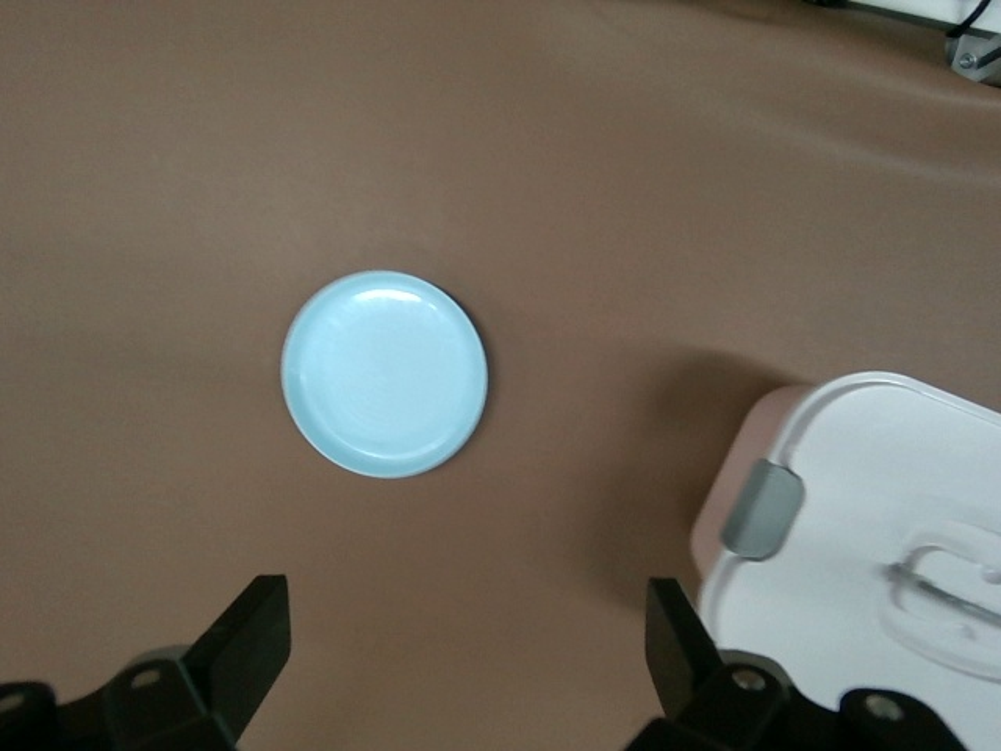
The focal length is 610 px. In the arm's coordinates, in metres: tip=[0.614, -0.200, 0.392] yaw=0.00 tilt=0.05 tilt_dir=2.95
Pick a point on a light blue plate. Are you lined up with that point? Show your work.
Light blue plate: at (383, 360)
Going straight down, the gripper lands at: (514, 415)
Gap right in the image ≈ -0.118 m
Gap up in the image ≈ 0.053 m
Image right, in the arm's axes = (cos(yaw), sin(yaw)) = (cos(0.00), sin(0.00)) = (1.000, 0.000)
Image up, in the arm's axes = (-sin(yaw), cos(yaw)) = (0.000, 1.000)
Move = gap right × image right + gap up × image up = -0.118 × (1.000, 0.000) + 0.053 × (0.000, 1.000) = (-0.118, 0.053) m
Goal = tip + move = (0.614, -0.200) + (-0.118, 0.053) = (0.496, -0.147) m
Length of the move = √((-0.118)² + 0.053²) = 0.129 m
Lined up (within 0.02 m)? 0.129 ≥ 0.02, so no
